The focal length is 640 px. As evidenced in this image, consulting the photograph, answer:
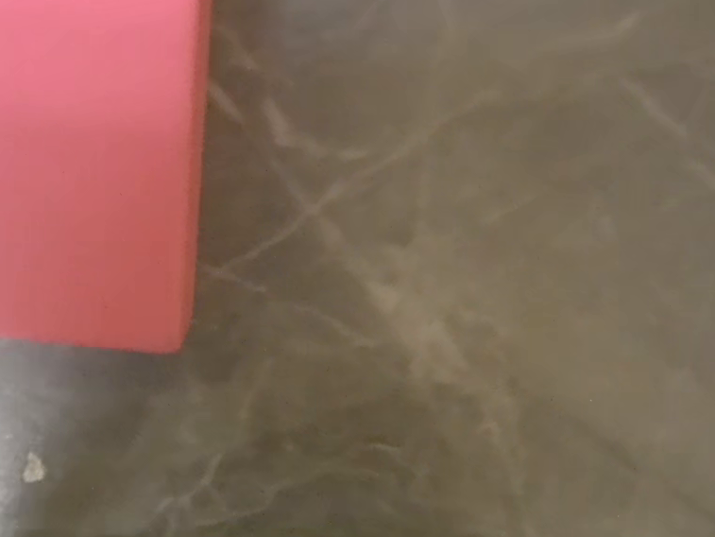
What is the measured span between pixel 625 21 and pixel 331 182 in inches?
1.55

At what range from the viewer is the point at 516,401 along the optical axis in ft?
0.323

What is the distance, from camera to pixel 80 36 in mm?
68

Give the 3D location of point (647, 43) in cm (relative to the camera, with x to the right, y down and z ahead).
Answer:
(3.4, -2.5, 9.3)

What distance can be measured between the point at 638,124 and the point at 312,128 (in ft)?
0.136

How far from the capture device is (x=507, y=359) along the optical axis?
0.319 ft

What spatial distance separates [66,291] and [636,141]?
0.244ft

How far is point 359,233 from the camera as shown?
9.1cm

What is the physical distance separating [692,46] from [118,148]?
7.2cm

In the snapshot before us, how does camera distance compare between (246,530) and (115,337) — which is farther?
(246,530)

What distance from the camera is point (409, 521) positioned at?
99 millimetres

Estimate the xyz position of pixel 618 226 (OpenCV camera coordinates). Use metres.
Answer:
(0.033, -0.004, 0.097)

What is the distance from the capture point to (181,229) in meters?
0.072

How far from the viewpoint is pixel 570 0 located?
3.56 inches

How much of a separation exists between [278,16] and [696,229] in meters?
0.061

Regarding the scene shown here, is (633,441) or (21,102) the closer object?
(21,102)

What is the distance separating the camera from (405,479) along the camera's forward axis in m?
0.098

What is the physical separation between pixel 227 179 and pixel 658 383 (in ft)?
0.219

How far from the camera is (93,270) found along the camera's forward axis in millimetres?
71

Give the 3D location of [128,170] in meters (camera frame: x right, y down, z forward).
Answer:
(-0.026, -0.010, 0.070)

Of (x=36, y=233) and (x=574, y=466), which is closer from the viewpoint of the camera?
(x=36, y=233)
